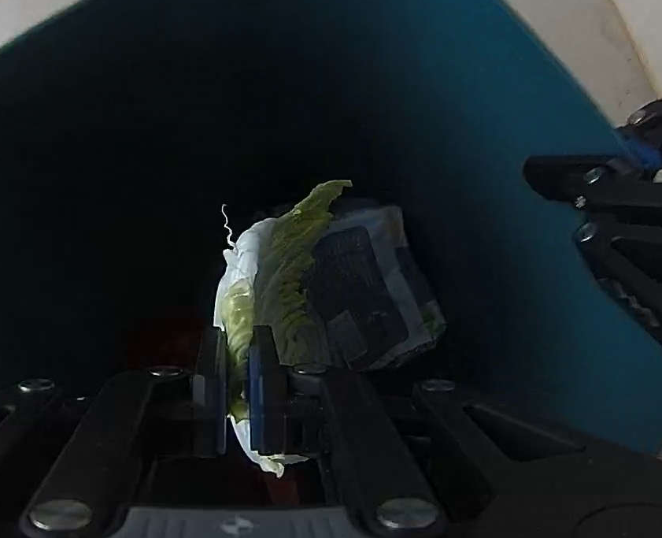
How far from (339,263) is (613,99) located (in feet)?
1.172

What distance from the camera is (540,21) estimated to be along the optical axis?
546 mm

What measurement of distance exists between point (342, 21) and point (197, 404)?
211mm

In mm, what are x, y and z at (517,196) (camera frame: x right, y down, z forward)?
(85, -31, 255)

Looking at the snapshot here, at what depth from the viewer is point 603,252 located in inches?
6.46

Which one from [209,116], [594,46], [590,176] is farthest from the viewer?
[594,46]

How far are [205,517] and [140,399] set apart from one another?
0.035 m

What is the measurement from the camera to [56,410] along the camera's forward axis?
88 mm

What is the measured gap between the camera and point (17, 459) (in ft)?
0.236

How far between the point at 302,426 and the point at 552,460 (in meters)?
0.048

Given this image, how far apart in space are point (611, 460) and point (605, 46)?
0.593m

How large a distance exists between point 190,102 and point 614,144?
196 mm

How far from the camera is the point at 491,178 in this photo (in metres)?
0.267

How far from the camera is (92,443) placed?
0.075 m

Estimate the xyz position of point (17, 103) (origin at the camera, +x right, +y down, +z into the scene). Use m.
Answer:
(-0.122, -0.064, 0.200)

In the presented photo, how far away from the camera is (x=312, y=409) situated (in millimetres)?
106

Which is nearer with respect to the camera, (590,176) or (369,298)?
(590,176)

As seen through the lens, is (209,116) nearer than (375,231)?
Yes

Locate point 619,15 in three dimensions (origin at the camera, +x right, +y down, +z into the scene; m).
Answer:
(0.326, -0.261, 0.542)

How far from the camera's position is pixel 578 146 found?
20.1 centimetres

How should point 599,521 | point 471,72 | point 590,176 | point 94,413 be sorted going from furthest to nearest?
1. point 471,72
2. point 590,176
3. point 94,413
4. point 599,521

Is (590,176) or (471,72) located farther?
(471,72)

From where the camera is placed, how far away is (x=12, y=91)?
0.194m
